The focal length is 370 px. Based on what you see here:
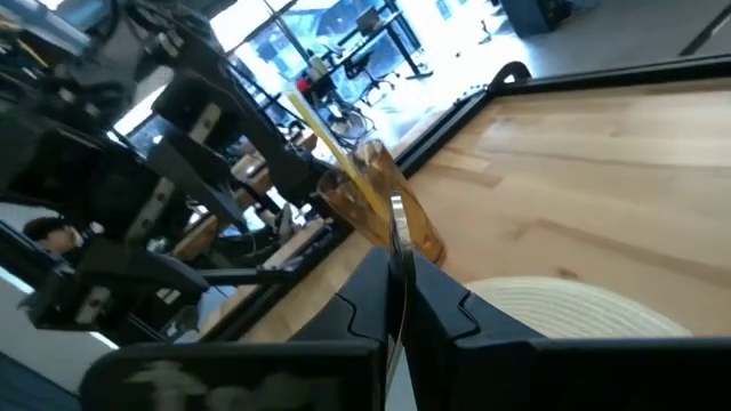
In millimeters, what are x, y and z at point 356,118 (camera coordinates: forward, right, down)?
(3914, -72, -892)

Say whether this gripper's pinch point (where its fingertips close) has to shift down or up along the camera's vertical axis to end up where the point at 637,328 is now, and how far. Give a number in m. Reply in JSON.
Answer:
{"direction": "down", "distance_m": 0.069}

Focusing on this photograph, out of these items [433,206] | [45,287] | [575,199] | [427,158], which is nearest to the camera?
[45,287]

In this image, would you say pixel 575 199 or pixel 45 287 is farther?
pixel 575 199

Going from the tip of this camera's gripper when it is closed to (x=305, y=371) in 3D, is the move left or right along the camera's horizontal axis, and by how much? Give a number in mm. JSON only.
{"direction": "left", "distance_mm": 16}

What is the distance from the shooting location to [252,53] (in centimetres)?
419.2

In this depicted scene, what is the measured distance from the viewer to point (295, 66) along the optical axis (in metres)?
4.365

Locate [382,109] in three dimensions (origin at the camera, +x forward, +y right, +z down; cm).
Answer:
(437.5, 21.5, -110.5)

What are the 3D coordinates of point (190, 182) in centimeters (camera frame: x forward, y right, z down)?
(23.0, -10.8, -1.3)

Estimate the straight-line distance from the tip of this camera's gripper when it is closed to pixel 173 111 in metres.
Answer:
0.210

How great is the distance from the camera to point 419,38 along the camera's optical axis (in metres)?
4.584

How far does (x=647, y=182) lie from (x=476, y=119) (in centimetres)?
35.9

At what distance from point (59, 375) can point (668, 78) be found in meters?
4.098

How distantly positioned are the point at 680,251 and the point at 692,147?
124mm

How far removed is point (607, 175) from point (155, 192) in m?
0.413

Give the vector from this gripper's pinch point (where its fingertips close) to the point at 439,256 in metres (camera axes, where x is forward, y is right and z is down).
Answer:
(0.327, 0.078, 0.044)

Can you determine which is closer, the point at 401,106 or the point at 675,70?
the point at 675,70

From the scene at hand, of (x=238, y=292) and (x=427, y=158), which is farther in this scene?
(x=238, y=292)

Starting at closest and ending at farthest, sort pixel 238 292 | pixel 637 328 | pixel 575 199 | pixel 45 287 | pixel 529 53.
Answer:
pixel 45 287
pixel 637 328
pixel 575 199
pixel 238 292
pixel 529 53

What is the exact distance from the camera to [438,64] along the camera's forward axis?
418.7 cm

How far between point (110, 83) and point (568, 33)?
3238mm

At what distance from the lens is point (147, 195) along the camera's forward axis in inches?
9.89

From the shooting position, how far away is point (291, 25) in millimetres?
4239

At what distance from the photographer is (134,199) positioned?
9.76 inches

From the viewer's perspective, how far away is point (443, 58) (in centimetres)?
421.5

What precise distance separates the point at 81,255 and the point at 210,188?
87 millimetres

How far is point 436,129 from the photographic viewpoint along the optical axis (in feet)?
2.343
